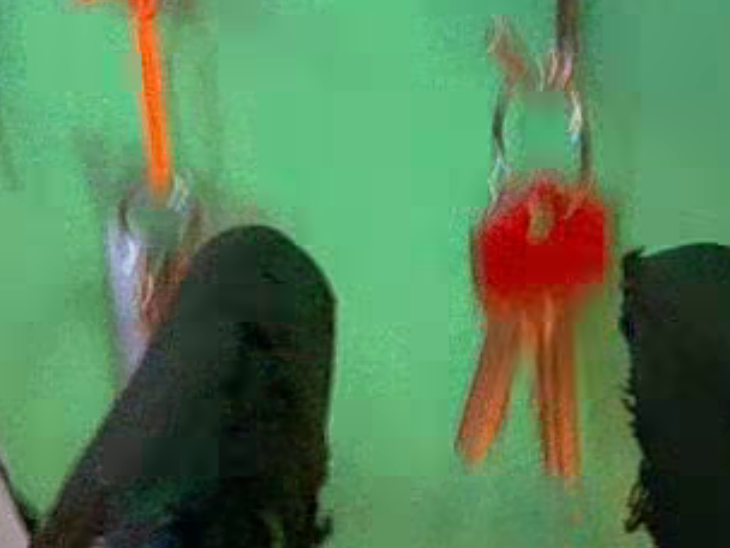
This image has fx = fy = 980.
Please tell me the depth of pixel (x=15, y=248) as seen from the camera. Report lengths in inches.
12.2 in from the camera.

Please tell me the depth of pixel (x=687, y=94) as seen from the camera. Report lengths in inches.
4.6 in from the camera.

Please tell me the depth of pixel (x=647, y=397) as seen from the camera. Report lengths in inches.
3.6 in from the camera.

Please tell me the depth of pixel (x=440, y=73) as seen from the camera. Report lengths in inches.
5.7 in from the camera.

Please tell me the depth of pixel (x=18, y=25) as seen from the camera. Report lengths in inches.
9.5 in from the camera.

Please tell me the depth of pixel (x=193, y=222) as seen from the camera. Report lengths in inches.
8.6 in from the camera.

